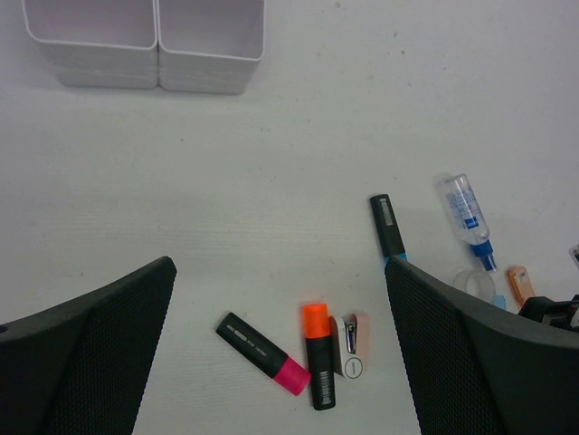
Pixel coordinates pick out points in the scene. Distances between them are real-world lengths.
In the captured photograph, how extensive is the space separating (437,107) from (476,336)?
0.468 metres

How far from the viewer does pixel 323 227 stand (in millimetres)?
400

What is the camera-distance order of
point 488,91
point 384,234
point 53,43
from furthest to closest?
point 488,91
point 384,234
point 53,43

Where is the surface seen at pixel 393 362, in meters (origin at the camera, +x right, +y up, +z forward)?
(0.112, -0.163, 0.402)

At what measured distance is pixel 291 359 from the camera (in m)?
0.354

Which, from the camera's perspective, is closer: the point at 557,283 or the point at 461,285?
the point at 461,285

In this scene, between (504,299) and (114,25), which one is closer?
(114,25)

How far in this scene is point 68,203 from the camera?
0.321 metres

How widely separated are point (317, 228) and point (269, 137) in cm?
11.6

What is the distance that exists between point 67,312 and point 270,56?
388 millimetres

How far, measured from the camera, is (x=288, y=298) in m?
0.374

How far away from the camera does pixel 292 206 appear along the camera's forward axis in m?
0.392

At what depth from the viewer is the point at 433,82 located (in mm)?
490

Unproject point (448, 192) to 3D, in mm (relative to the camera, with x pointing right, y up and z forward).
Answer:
(197, 36, 451)

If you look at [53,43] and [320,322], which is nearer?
[53,43]

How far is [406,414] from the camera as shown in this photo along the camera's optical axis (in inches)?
15.65

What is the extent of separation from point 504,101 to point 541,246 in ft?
0.733

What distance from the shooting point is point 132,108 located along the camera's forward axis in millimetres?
353

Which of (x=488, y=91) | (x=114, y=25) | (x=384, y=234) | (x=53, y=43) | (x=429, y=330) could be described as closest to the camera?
(x=429, y=330)

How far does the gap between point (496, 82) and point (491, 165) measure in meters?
0.138

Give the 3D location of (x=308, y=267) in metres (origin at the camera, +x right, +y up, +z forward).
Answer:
(0.014, -0.052, 0.387)

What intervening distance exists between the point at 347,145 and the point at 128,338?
36.1 cm

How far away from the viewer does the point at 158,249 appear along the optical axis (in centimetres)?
34.0
